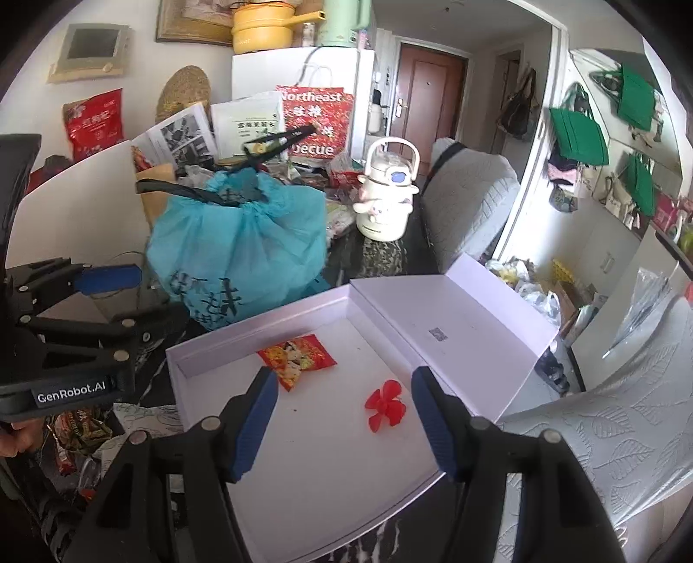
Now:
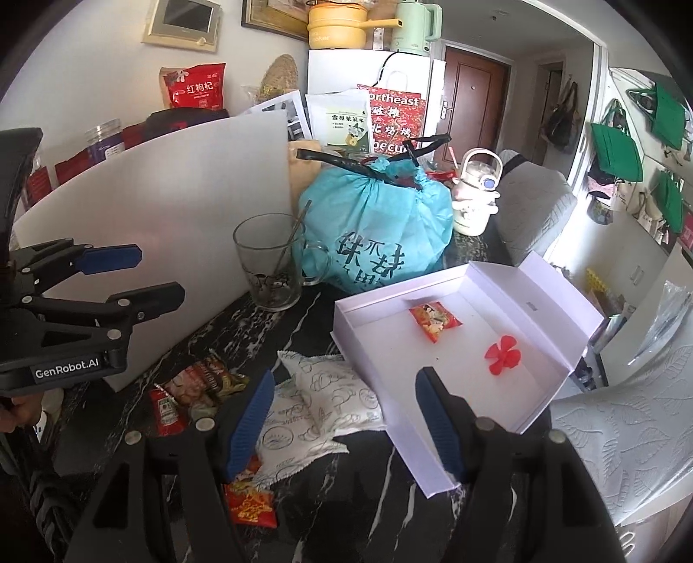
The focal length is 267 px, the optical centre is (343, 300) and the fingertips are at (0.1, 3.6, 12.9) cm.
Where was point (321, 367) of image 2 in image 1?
[143, 422]
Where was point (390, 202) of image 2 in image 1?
[214, 228]
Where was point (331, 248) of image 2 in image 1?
[168, 288]
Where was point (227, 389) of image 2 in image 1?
[87, 434]
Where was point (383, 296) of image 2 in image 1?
[223, 339]
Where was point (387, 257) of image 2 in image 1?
[215, 294]
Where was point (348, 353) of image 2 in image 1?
[181, 406]
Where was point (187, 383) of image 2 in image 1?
[60, 427]
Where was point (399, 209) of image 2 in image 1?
[223, 235]
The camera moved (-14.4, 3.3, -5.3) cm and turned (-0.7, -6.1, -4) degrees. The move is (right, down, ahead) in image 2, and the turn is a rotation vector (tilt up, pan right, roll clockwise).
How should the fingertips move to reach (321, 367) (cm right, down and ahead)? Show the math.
Match in image 1: (143, 422)
Lens distortion: too large to triangulate
Depth by eye ≈ 23.5 cm
Right of the camera = (x - centre x) · depth / focal length = (321 - 343) · 23.5 / 267 = -1.9 cm
Down from the camera = (y - centre y) · depth / focal length = (367 - 300) · 23.5 / 267 = 5.9 cm
From the fingertips = (right, down, depth) - fingertips = (-1.9, 5.9, 23.5) - (0.1, 3.6, 12.9) = (-2.0, 2.3, 10.6) cm
Between the fingers? no
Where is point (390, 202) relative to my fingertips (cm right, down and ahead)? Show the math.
Match in image 1: (214, 228)
Lens distortion: too large to triangulate
Depth by eye ≈ 28.3 cm
Right of the camera ≈ 5.3 cm
Down from the camera ≈ -11.0 cm
From the fingertips = (right, down, depth) - fingertips = (5.3, -11.0, 28.3) - (0.1, 3.6, 12.9) = (5.2, -14.6, 15.4) cm
Between the fingers? no
